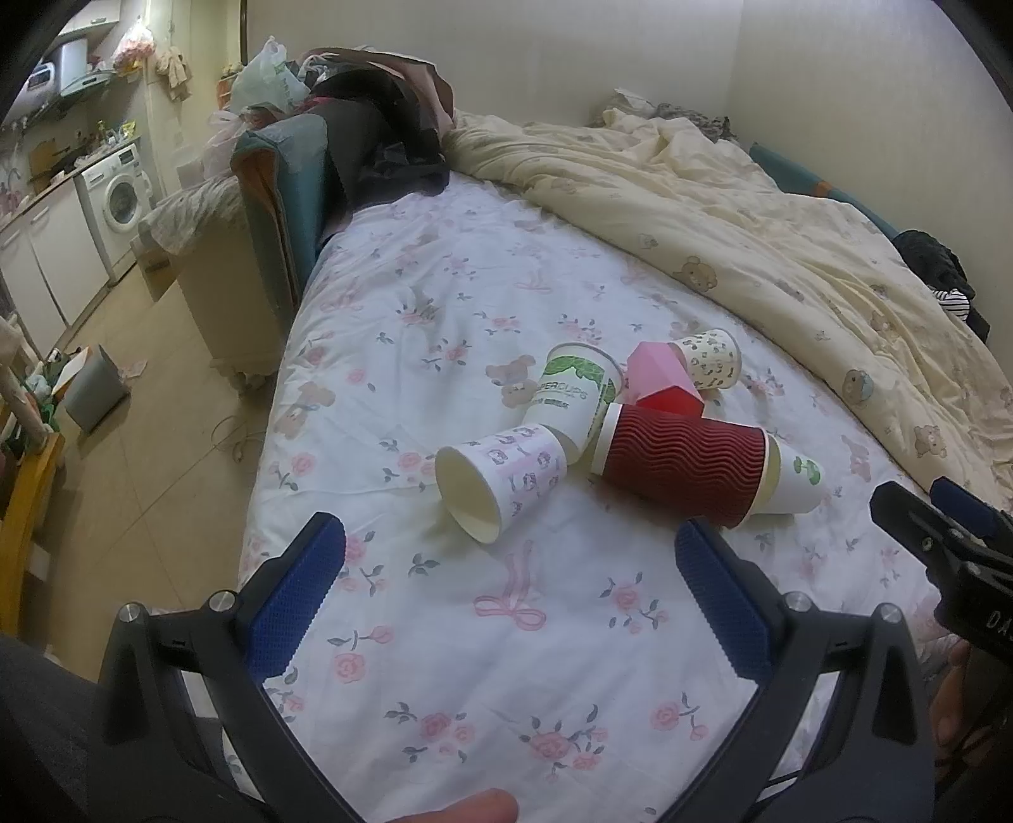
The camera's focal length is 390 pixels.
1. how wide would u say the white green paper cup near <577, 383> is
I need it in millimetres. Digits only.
57
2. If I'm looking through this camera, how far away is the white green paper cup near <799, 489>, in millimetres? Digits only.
256
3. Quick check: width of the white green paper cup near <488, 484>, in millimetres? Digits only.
57
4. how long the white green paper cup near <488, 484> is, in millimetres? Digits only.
89
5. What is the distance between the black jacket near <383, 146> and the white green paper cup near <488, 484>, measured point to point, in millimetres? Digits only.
988
